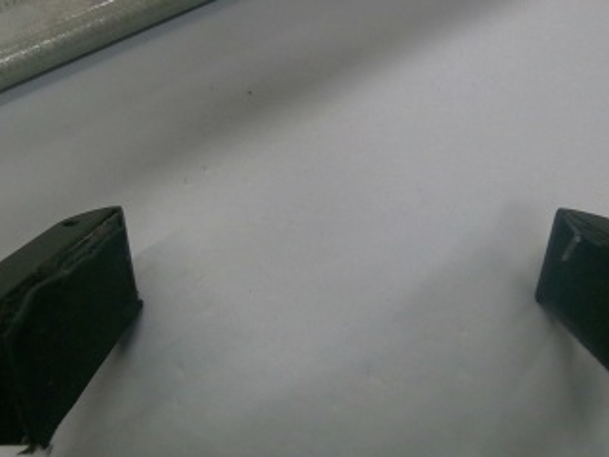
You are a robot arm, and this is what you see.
I'd like the distance from the camera to the spot at pixel 145,238. Answer: The camera sees the spot at pixel 145,238 at a depth of 10.1 centimeters.
From the camera's point of view, is the spot at pixel 372,250 more than 20 centimeters away? Answer: no
how far away is the spot at pixel 499,128 from the camera in this shot Answer: From where the picture was taken, the spot at pixel 499,128 is about 11.5 centimeters away.
Which one's nearer, the spot at pixel 444,248 or the spot at pixel 471,21? Answer: The nearer to the camera, of the spot at pixel 444,248 and the spot at pixel 471,21, is the spot at pixel 444,248.
How far back from the lens is the spot at pixel 444,402? Answer: The estimated depth of the spot at pixel 444,402 from the camera is 8.8 centimeters.
